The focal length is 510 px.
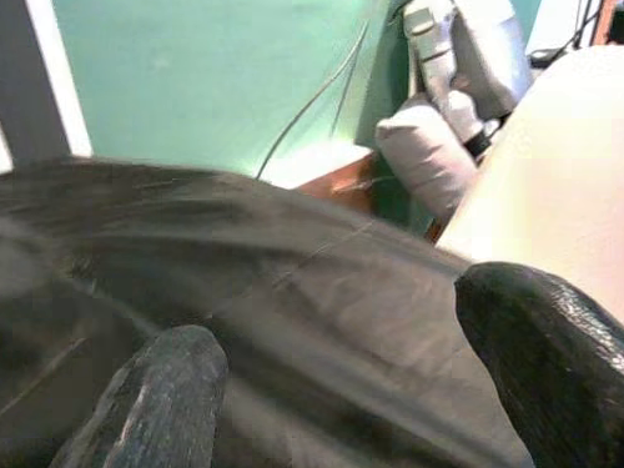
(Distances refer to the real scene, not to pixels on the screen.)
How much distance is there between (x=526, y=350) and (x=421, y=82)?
40.81 inches

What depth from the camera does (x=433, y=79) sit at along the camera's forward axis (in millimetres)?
1024

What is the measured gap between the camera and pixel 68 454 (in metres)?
0.061

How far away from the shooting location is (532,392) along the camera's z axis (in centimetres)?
7.5

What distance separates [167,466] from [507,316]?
0.187 feet

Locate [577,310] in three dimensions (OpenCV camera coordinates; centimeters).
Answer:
(3.7, 1.1, 7.2)

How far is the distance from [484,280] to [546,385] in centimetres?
2.8

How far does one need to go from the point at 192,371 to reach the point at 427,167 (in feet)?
3.147

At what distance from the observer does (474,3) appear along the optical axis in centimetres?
99.5

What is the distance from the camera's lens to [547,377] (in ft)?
0.239

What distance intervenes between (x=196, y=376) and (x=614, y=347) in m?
0.060

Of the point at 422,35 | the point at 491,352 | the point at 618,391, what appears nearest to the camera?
the point at 618,391

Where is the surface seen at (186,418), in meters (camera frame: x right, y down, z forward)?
(-0.019, 0.028, 0.076)

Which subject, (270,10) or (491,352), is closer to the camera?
(491,352)

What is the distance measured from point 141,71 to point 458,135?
61.7 cm

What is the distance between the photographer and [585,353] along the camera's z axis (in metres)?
0.068

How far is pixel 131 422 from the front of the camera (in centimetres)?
6.7

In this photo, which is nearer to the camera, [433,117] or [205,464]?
[205,464]

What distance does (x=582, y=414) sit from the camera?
68mm

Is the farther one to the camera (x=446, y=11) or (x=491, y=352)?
(x=446, y=11)

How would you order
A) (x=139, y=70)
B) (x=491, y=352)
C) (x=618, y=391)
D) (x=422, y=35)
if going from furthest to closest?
(x=422, y=35)
(x=139, y=70)
(x=491, y=352)
(x=618, y=391)

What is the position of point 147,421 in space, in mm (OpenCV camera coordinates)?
(-23, 26, 69)

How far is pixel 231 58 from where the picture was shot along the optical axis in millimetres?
816
